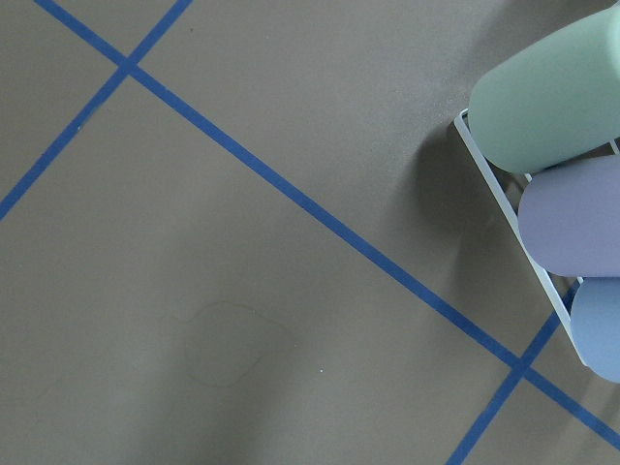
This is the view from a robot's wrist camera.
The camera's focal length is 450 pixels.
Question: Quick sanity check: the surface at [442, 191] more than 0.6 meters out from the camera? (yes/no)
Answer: no

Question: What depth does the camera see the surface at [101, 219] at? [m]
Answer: The surface at [101, 219] sits about 0.351 meters away.

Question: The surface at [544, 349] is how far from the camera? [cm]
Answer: 34.8 centimeters from the camera.

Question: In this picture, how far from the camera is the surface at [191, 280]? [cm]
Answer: About 34.8 centimeters.

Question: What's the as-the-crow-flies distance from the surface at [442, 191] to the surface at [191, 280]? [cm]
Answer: About 21.1 centimeters.

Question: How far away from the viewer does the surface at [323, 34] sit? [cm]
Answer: Depth: 36.8 centimeters.

